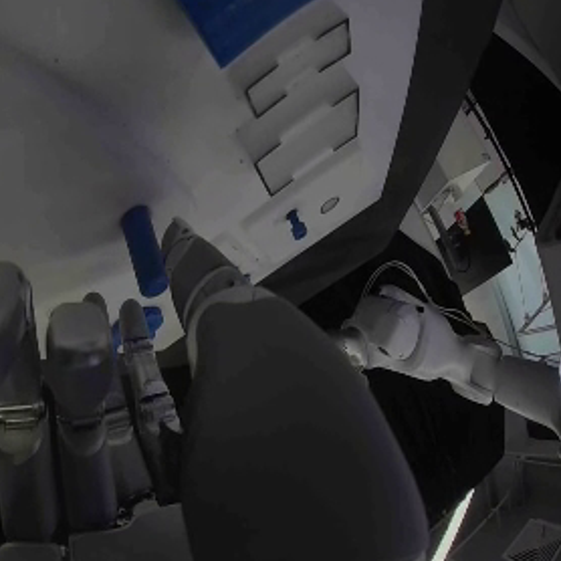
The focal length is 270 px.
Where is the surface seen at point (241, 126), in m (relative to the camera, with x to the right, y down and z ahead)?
(-0.018, -0.067, 0.141)

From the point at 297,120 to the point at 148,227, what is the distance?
8.8 cm

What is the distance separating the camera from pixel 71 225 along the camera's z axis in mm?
106

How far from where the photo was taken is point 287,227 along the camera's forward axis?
0.887ft

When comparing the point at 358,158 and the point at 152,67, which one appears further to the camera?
the point at 358,158

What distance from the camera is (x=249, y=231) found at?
0.238m

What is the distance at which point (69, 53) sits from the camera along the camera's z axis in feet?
0.191

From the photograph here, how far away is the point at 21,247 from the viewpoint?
9.0cm

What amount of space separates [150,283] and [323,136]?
0.386 feet

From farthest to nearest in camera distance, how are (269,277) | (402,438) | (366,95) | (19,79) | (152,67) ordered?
(402,438), (269,277), (366,95), (152,67), (19,79)

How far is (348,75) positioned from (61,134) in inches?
5.14

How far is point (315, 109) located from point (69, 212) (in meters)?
0.129

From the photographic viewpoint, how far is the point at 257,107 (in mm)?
121

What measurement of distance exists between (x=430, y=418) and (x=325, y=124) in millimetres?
1443

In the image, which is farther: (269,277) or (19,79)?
(269,277)

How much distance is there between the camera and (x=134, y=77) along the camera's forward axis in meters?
0.083

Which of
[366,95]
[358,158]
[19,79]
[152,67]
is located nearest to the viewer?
[19,79]

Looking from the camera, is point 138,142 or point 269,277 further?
point 269,277

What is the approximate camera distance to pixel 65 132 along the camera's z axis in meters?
0.074

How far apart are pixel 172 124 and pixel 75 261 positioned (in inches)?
3.31

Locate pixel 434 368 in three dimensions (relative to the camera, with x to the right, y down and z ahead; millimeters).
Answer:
(304, 120, 485)

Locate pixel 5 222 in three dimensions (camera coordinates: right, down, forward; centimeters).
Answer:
(-11.3, -2.6, 7.6)

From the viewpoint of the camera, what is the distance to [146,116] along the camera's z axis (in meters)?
0.100
